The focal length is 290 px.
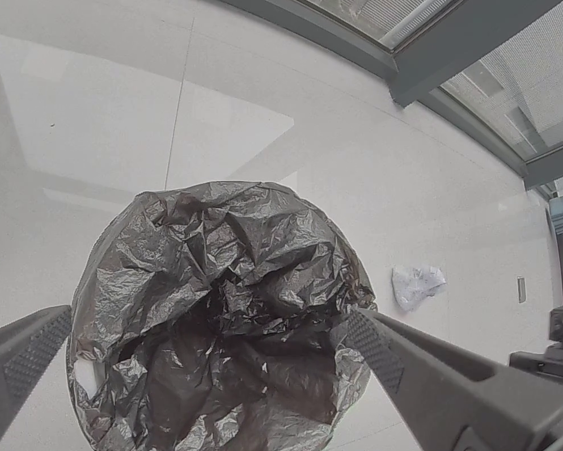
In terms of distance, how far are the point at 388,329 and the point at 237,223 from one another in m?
0.120

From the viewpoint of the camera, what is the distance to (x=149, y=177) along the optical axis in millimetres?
390

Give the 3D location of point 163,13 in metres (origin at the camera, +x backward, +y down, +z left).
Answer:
(-0.444, -0.410, 0.213)

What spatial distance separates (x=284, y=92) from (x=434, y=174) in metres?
0.561

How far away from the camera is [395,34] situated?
74.4 cm

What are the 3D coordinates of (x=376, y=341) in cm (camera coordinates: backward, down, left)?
(-9.2, 3.6, -3.0)

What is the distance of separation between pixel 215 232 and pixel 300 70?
1.878ft

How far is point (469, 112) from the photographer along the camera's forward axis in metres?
1.145

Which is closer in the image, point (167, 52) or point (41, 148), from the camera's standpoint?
point (41, 148)

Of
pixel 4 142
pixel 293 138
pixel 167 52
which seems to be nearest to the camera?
pixel 4 142

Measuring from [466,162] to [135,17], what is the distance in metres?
1.207

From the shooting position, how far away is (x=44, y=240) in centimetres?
29.7

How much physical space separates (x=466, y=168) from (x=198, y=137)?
1.049m

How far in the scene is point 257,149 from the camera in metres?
0.510

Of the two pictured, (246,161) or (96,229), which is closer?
(96,229)

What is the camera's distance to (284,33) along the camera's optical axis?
0.629 m

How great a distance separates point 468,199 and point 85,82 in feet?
3.828

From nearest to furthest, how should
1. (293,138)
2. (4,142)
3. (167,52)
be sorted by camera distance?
(4,142), (167,52), (293,138)

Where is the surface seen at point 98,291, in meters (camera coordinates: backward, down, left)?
(-0.135, 0.038, 0.092)

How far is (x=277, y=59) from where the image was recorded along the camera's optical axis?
593 millimetres

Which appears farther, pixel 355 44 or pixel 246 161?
pixel 355 44

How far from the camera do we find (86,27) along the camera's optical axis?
350 millimetres

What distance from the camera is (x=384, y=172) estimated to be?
715 mm
